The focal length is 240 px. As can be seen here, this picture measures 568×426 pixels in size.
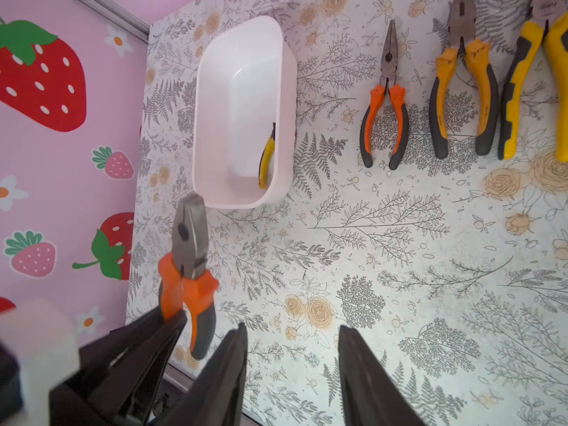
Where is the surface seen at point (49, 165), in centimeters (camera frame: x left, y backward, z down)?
(50.2, -52.0, -9.5)

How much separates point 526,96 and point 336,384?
0.37 meters

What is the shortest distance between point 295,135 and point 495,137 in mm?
240

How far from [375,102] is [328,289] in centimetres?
23.3

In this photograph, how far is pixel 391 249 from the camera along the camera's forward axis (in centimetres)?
28.9

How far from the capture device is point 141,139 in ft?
1.94

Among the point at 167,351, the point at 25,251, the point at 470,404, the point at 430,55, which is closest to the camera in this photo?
the point at 167,351

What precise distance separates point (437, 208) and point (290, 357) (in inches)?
10.82

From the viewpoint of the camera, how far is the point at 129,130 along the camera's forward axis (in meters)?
0.64

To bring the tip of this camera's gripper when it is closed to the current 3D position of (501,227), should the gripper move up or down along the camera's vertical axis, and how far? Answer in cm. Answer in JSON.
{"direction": "up", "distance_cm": 3.5}

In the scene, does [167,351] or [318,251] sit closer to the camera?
[167,351]

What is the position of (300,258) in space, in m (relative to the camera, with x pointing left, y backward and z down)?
(-0.025, -0.351, 0.062)

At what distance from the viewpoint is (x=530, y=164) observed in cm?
22.5

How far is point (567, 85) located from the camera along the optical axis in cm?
20.3

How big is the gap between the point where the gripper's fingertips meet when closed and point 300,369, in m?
0.30

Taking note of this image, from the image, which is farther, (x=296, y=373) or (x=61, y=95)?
(x=61, y=95)

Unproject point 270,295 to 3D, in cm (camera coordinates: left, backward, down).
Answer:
(2.1, -37.7, 12.0)

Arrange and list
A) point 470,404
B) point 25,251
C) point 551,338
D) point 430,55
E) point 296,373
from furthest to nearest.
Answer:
point 25,251 > point 296,373 > point 430,55 > point 470,404 > point 551,338

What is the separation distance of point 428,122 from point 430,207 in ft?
0.30

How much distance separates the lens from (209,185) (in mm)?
392

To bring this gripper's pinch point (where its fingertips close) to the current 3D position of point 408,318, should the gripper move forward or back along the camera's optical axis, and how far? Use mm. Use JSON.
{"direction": "forward", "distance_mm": 181}

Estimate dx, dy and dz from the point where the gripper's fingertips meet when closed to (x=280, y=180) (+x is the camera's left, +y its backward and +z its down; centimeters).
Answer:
(0.8, -21.7, -8.9)

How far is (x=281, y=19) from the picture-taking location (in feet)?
1.26

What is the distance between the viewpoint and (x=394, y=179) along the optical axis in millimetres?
289

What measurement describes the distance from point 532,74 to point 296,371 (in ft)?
1.40

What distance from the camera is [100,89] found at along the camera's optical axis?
1.905 ft
